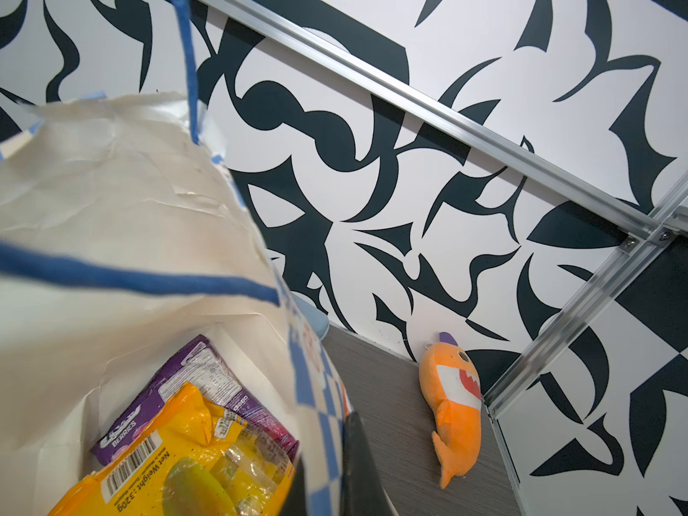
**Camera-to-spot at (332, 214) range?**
Roughly 552 mm.

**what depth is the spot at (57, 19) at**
Close to 465 mm.

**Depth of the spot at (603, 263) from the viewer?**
I'd say 512 mm.

